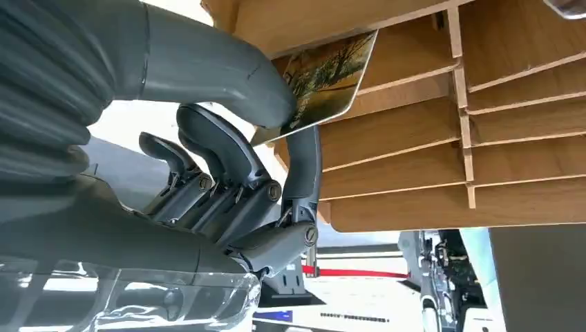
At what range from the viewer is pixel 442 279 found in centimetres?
186.8

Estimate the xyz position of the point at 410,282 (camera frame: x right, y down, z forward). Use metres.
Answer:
(1.276, 1.240, 3.231)

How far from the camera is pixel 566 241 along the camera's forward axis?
0.721 feet

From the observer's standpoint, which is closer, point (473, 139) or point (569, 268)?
point (473, 139)

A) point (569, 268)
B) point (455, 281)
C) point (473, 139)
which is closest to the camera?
point (473, 139)

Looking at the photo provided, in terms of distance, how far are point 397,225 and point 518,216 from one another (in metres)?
0.07

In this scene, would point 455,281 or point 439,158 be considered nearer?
point 439,158

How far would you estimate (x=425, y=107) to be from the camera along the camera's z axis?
0.17 meters

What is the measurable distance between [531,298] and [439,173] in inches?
4.89

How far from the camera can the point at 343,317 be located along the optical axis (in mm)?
7608

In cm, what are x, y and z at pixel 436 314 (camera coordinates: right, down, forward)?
(87.4, 89.3, 181.3)

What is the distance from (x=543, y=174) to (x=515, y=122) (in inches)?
1.42

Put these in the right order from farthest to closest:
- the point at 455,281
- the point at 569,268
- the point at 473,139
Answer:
the point at 455,281 → the point at 569,268 → the point at 473,139

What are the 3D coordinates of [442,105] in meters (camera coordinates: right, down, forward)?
(0.084, -0.035, 0.167)

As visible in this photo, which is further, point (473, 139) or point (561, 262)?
point (561, 262)

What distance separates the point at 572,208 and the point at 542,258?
0.259 feet

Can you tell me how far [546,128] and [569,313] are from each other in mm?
144

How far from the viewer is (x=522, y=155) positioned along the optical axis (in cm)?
16.2

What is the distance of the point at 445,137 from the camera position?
16.0 centimetres

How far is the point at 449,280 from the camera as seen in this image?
1.84 metres

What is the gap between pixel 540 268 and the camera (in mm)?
218

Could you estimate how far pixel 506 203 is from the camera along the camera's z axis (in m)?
0.18

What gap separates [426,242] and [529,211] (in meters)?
2.08
